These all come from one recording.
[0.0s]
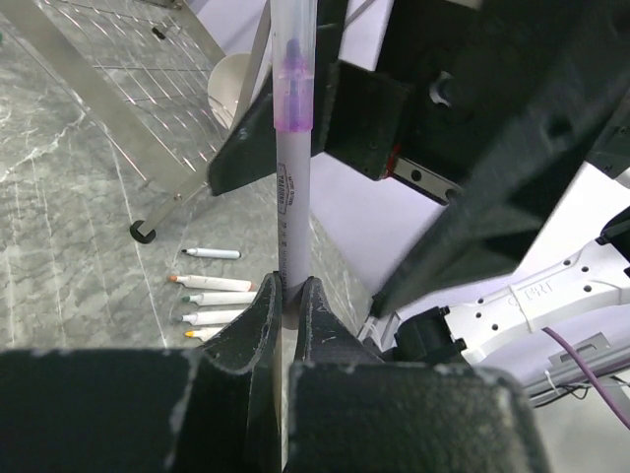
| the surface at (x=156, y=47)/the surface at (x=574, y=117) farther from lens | The surface at (x=156, y=47) |
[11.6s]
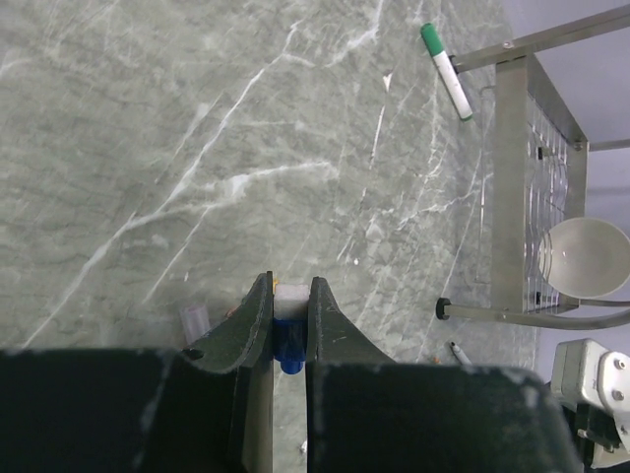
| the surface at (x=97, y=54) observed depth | 167 millimetres |
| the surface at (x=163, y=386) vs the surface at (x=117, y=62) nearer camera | The surface at (x=163, y=386) |
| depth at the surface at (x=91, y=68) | 166 millimetres |
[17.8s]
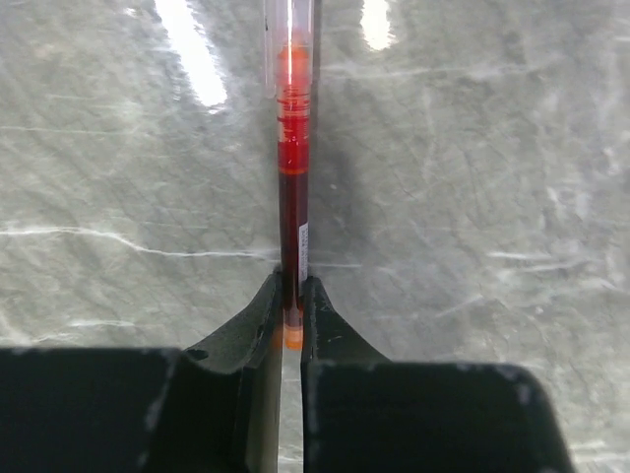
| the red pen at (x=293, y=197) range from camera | 123 millimetres |
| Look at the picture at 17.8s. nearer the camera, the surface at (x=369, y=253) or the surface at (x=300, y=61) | The surface at (x=300, y=61) |
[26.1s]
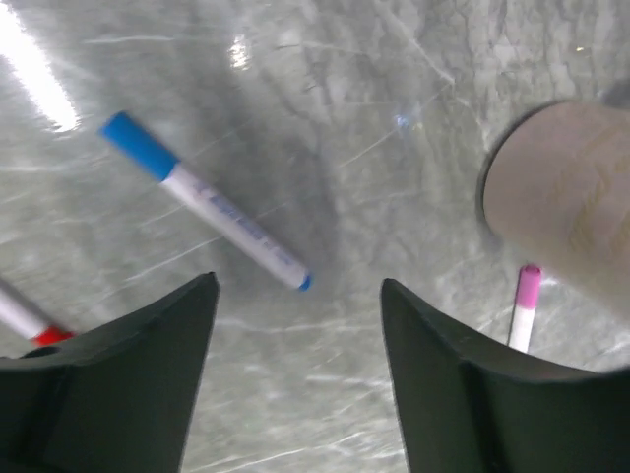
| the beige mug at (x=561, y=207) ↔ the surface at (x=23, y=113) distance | 224 millimetres |
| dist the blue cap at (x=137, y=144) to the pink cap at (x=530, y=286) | 255 millimetres |
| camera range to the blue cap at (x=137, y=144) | 158 millimetres |
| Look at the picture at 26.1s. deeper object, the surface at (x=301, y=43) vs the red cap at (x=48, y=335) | The red cap at (x=48, y=335) |
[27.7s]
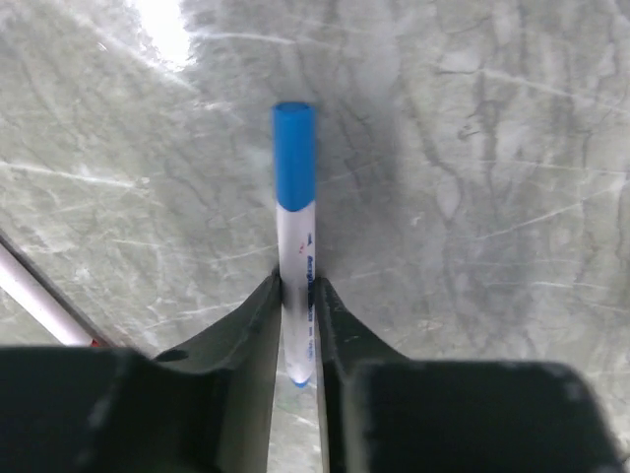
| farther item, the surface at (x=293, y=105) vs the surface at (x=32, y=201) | The surface at (x=32, y=201) |
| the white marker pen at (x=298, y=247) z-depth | 130 millimetres |
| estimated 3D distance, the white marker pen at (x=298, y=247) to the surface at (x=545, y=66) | 89 millimetres |
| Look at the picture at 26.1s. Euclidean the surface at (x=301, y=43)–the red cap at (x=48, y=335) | 181 millimetres |
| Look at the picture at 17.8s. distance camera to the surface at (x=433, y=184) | 133 millimetres |
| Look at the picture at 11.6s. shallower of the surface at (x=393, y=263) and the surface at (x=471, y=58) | The surface at (x=393, y=263) |
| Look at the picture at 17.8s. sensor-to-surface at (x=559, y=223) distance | 141 millimetres |
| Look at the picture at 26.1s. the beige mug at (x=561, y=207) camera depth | 167 millimetres |
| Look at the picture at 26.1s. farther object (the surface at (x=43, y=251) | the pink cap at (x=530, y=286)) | The pink cap at (x=530, y=286) |
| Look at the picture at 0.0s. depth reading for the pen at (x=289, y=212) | 125 millimetres |
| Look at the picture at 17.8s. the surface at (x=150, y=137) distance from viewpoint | 124 millimetres |
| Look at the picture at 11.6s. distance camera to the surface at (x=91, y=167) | 166 millimetres |
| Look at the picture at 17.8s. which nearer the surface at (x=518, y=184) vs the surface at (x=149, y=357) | The surface at (x=149, y=357) |
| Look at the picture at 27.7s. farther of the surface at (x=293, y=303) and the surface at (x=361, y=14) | The surface at (x=293, y=303) |
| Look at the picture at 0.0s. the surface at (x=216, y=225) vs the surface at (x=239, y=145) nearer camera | The surface at (x=239, y=145) |
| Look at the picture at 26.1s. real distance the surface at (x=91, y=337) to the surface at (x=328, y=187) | 133 millimetres |
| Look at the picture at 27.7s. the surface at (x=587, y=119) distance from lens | 113 millimetres |
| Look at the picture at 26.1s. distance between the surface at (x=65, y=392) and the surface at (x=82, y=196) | 131 millimetres |
